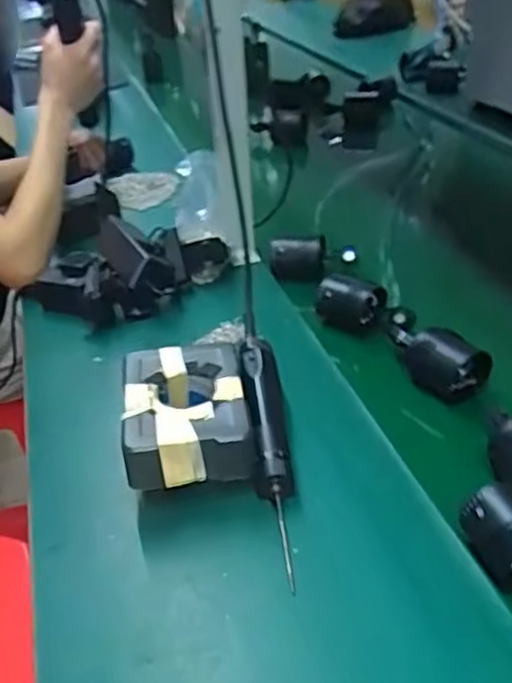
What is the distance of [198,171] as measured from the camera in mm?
1067

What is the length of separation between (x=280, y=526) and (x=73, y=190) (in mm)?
816

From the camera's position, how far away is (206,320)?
0.888 metres

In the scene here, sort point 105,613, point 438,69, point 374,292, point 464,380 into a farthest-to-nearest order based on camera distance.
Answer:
point 438,69 → point 374,292 → point 464,380 → point 105,613

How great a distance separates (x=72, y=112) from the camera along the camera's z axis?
1.143 meters

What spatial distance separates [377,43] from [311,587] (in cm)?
255.3

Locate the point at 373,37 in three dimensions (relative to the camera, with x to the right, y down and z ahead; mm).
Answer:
(390, -1021, 2684)

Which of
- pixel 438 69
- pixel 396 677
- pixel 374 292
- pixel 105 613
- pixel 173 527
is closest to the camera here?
pixel 396 677

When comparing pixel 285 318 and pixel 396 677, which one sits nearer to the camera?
pixel 396 677

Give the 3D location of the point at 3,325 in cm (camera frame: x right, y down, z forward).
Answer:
(-44.5, -2.7, 118.1)

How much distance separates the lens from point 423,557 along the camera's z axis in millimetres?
518

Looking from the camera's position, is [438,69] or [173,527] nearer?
[173,527]

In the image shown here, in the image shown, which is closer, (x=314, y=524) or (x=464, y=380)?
(x=314, y=524)

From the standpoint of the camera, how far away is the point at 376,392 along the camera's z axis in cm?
88.7

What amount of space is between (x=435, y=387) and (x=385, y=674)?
359mm

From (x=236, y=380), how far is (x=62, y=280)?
40.6 centimetres

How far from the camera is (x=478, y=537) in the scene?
20.98 inches

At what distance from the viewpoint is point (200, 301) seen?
3.098 ft

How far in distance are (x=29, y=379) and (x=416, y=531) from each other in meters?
0.506

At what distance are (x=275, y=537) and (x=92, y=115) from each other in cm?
86.0

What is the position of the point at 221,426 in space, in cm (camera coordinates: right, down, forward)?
(-3.1, 7.4, 58.2)

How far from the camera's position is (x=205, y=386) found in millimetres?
645

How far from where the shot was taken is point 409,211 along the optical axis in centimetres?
205.3
